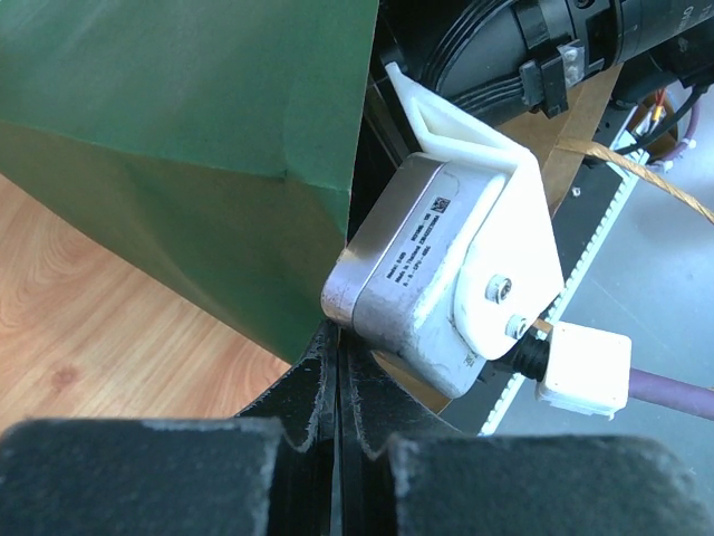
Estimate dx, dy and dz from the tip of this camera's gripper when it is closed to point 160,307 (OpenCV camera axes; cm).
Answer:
(-12.6, 0.8, 16.9)

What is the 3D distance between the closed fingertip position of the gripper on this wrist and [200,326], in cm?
20.5

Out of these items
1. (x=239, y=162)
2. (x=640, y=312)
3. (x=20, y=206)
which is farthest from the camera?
(x=640, y=312)

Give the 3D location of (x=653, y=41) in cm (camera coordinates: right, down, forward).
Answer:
(9.1, -7.0, 15.1)

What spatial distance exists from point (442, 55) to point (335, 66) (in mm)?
49

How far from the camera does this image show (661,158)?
1.635 feet

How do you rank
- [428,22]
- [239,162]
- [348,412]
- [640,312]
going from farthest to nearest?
[640,312] > [428,22] > [239,162] > [348,412]

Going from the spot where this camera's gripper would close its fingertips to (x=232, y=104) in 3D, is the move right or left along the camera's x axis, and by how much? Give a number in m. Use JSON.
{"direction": "left", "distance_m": 0.023}

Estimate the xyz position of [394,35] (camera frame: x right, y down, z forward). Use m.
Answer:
(0.011, -0.067, 0.139)

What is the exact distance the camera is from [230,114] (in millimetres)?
108

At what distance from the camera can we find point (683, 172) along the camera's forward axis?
1.676ft

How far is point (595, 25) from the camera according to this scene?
0.144 meters

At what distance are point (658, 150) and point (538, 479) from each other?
571 mm

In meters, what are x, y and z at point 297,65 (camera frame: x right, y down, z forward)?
(-0.013, -0.044, 0.106)

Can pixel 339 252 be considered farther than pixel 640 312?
No

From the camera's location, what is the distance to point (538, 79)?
14.9 centimetres

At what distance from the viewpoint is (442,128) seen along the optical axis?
0.108m

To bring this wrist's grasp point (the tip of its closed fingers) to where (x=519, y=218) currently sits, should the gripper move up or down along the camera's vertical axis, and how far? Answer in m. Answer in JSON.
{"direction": "up", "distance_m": 0.029}

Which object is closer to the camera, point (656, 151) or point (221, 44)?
point (221, 44)

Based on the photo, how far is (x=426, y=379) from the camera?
9.8 centimetres

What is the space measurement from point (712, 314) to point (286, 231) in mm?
546

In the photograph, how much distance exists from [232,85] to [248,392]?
259 millimetres

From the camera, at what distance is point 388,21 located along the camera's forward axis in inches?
5.48

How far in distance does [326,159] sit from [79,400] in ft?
0.927

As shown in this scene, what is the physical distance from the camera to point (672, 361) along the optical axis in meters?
0.471

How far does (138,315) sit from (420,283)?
27.2 cm

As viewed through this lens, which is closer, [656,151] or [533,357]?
[533,357]
